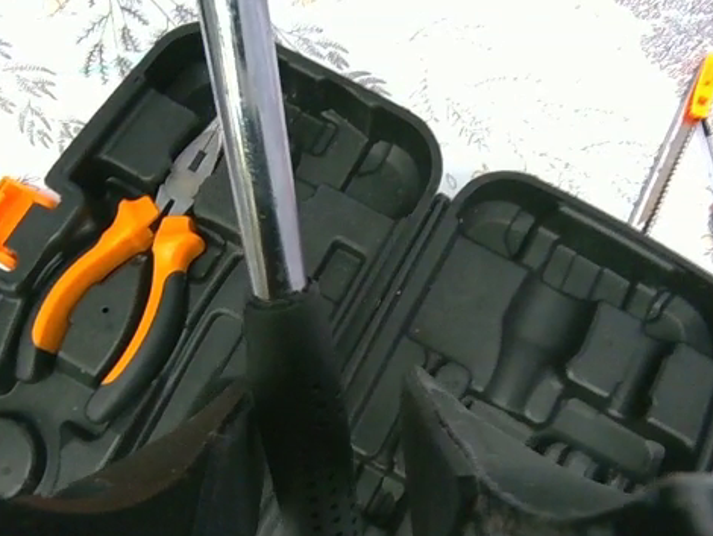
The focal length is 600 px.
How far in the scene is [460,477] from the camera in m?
0.08

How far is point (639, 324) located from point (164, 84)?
0.24 m

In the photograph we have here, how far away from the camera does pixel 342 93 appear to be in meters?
0.27

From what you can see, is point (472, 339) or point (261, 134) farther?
point (472, 339)

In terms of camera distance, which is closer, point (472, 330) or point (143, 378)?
point (143, 378)

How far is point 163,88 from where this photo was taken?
0.28 metres

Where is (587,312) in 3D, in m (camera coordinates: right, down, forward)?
(0.101, 0.020, 0.263)

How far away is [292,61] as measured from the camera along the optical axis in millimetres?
270

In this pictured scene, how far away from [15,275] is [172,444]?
0.18m

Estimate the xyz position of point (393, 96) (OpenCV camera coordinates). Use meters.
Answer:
(0.018, -0.086, 0.306)

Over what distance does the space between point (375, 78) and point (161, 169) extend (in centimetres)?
11.8

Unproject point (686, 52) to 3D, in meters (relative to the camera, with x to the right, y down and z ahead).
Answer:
(0.174, -0.113, 0.324)

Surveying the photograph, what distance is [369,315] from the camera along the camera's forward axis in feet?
0.80

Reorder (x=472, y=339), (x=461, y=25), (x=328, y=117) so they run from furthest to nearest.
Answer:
(x=461, y=25) → (x=328, y=117) → (x=472, y=339)

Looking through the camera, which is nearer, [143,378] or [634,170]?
[143,378]

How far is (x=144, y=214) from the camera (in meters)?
0.26

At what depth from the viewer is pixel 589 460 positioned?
241 mm

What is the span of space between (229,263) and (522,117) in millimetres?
164

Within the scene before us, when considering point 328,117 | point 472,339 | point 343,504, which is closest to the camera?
point 343,504

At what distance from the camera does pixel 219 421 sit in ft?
0.34

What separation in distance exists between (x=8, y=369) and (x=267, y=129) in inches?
7.81

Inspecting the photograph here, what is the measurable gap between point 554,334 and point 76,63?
267 mm

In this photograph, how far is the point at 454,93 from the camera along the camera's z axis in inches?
12.15
